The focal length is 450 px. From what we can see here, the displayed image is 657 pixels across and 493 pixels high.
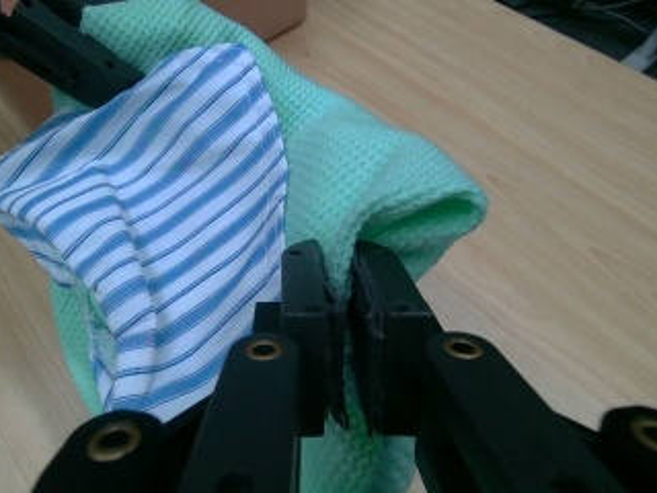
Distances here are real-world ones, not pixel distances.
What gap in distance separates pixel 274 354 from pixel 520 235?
0.821 feet

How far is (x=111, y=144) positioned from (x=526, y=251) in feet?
0.776

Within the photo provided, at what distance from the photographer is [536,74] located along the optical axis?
0.367 meters

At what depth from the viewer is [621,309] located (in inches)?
10.28

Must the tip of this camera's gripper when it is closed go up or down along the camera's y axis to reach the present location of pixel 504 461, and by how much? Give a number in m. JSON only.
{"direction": "down", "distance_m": 0.017}

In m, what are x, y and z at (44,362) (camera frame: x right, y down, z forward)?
(-0.146, 0.060, 0.219)

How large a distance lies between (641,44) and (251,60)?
71.70 inches

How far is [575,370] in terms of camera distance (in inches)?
9.45

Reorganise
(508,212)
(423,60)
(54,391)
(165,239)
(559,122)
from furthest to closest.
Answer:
(423,60) > (559,122) > (508,212) > (54,391) > (165,239)

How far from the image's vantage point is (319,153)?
11.9 cm

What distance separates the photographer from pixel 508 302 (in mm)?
258

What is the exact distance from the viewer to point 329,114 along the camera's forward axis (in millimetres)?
134

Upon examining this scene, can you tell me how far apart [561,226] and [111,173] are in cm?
26.2

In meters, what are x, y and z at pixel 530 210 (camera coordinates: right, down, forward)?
(0.128, -0.023, 0.294)

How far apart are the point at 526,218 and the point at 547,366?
9.5cm

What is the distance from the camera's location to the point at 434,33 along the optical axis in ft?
1.273

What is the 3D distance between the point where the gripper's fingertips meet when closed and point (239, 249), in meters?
0.028

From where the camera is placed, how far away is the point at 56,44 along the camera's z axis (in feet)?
0.428

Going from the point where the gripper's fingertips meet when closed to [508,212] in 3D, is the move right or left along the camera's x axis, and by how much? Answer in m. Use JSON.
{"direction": "right", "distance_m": 0.113}

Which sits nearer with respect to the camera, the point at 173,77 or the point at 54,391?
the point at 173,77

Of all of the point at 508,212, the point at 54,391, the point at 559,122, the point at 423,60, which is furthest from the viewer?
the point at 423,60

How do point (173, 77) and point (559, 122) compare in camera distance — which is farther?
point (559, 122)

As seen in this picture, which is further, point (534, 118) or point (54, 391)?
point (534, 118)

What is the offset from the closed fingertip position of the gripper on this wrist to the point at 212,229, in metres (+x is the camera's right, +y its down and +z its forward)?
(-0.035, -0.012, 0.016)

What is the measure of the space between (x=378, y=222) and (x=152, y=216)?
7.4 cm

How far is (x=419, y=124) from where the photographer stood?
0.329 metres

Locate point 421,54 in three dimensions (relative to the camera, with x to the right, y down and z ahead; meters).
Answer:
(0.076, -0.158, 0.373)
